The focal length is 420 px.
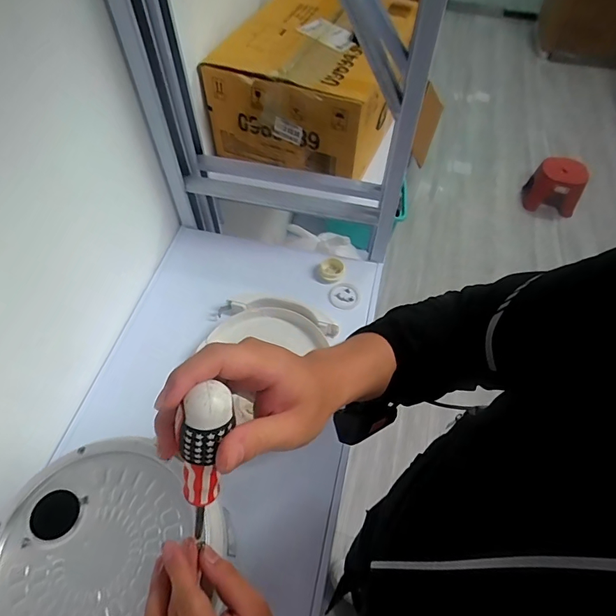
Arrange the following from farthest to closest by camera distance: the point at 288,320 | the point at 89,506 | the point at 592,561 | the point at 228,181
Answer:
the point at 228,181
the point at 288,320
the point at 89,506
the point at 592,561

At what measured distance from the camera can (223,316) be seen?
71.5cm

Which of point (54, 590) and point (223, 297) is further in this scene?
point (223, 297)

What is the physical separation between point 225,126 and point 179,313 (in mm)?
431

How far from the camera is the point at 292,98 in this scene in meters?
0.759

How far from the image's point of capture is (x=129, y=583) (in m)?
0.354

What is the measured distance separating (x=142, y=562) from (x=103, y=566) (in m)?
0.035

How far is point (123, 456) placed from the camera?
16.10 inches

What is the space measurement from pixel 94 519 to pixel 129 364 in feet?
0.980

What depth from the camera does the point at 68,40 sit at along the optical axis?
19.68 inches

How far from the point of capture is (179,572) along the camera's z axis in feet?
1.058

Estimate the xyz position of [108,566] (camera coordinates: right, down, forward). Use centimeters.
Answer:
(-17.2, 22.3, 36.5)

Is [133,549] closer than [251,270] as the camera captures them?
Yes

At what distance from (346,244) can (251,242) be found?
0.845 meters

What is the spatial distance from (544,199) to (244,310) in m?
2.228

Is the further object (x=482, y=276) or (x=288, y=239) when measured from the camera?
(x=482, y=276)

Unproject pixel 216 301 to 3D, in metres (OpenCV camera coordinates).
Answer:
(-0.158, -0.011, 0.730)

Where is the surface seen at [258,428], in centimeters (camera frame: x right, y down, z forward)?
(-3.1, 7.5, 26.3)

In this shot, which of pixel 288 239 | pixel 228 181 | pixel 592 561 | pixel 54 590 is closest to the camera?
pixel 592 561

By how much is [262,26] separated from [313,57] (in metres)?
0.154

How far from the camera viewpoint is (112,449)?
1.342ft

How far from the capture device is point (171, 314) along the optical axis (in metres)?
0.701

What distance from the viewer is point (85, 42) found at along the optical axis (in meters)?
0.516
